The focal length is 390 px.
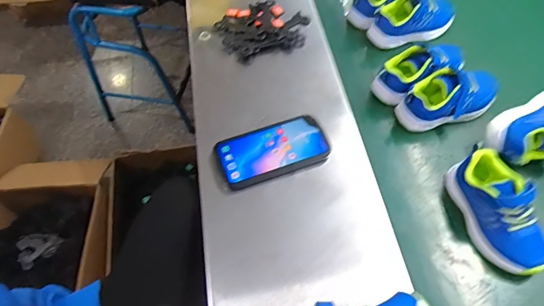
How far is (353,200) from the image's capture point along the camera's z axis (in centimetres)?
53.1

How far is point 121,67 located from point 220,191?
1.26m

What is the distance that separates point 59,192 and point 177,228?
0.73 metres

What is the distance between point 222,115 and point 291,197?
172 millimetres

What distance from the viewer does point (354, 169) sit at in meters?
0.55

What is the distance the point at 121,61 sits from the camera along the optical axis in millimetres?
1620

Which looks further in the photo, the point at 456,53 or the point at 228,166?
the point at 456,53

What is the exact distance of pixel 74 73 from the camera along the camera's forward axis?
1.63 m

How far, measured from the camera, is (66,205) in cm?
110.4

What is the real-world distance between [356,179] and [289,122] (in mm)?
129

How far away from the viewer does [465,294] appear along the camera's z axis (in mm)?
483

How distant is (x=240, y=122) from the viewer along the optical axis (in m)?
0.59

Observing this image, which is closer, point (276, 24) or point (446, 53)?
point (446, 53)

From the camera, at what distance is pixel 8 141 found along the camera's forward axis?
49.50 inches

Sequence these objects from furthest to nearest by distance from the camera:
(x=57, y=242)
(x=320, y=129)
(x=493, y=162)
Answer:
(x=57, y=242), (x=320, y=129), (x=493, y=162)

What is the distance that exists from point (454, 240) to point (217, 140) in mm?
356

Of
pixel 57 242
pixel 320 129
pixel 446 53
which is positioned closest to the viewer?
pixel 320 129

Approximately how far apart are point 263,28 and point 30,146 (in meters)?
1.05

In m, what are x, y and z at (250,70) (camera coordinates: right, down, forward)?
(-0.037, -0.141, 0.669)

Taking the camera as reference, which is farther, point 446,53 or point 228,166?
point 446,53

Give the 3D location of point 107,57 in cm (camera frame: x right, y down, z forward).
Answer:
(-67.4, -39.3, 160.5)

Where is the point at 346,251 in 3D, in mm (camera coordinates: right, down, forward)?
(95, 126, 503)

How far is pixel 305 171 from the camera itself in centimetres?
55.8
